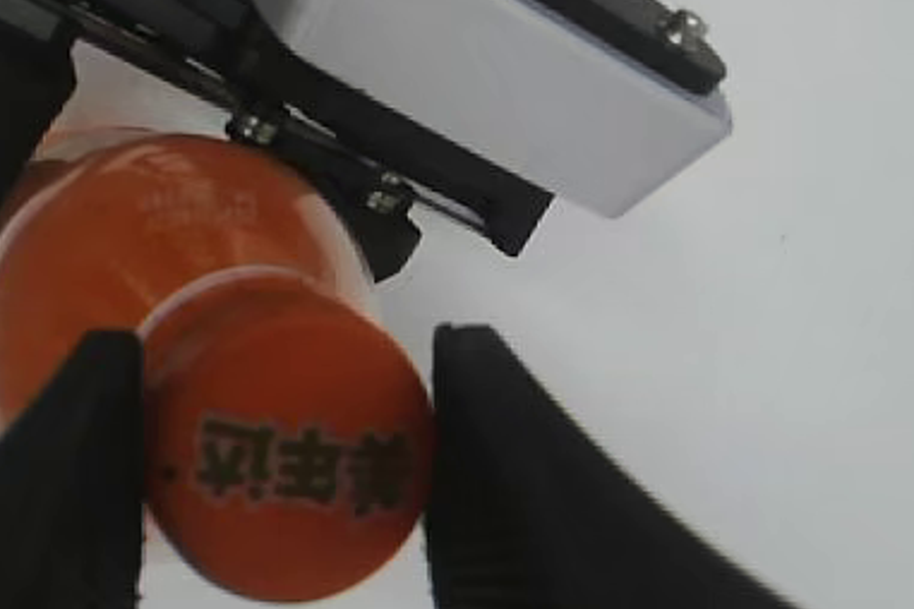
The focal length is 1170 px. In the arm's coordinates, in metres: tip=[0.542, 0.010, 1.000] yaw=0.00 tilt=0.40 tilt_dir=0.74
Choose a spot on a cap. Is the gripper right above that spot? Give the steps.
Cap: at (293, 459)
Where the gripper would land: (291, 419)
Error right in the image ≈ -0.003 m
Error up in the image ≈ 0.001 m
Image right, in the arm's axes = (cos(yaw), sin(yaw)) = (cos(0.00), sin(0.00)) = (1.000, 0.000)
Image up, in the arm's axes = (-sin(yaw), cos(yaw)) = (0.000, 1.000)
Move = error right × image right + error up × image up = -0.003 × (1.000, 0.000) + 0.001 × (0.000, 1.000) = (-0.003, 0.001) m
Goal = tip + move = (0.542, 0.010) + (-0.003, 0.001) = (0.539, 0.011) m
Length of the move = √((-0.003)² + 0.001²) = 0.003 m
Lined up (within 0.02 m)? 0.003 < 0.02, so yes
